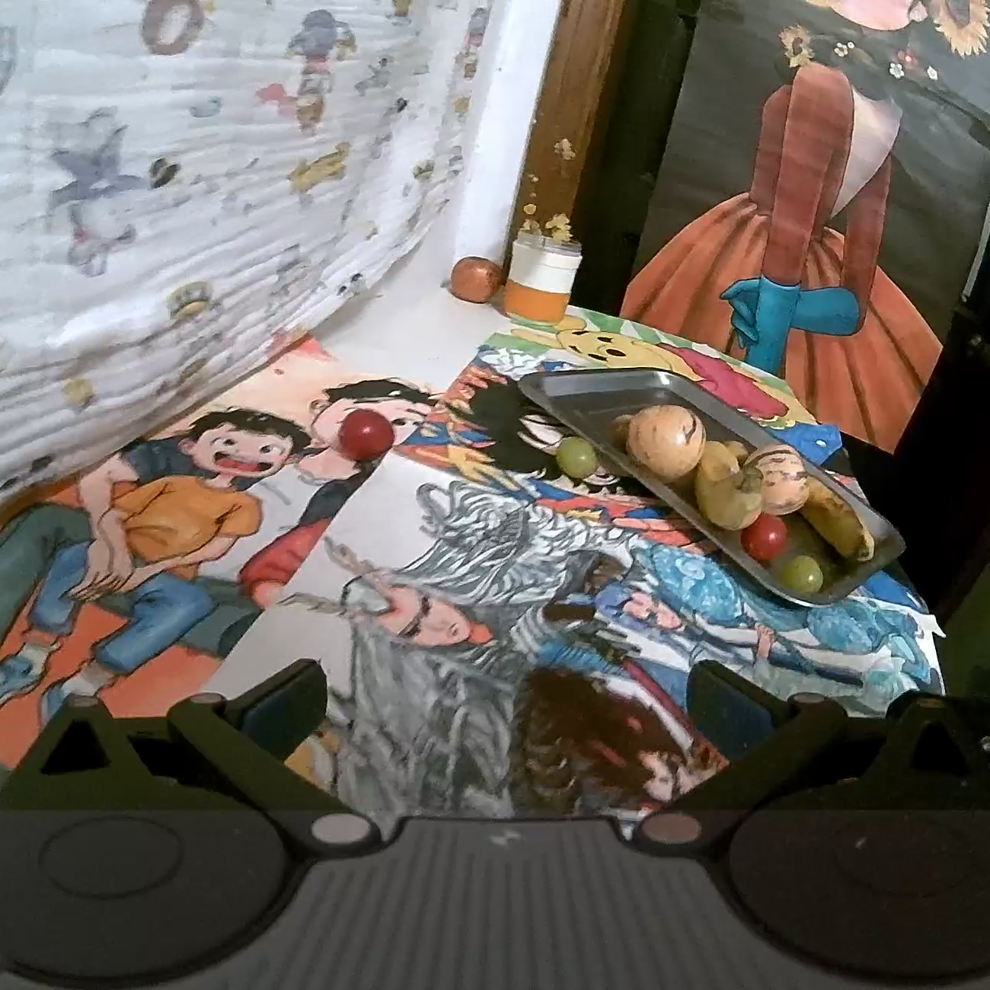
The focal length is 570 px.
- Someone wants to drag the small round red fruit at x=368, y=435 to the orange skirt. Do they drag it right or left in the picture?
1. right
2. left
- 1
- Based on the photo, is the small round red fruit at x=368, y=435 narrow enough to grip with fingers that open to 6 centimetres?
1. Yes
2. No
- 1
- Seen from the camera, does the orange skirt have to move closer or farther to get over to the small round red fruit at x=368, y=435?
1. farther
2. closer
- 2
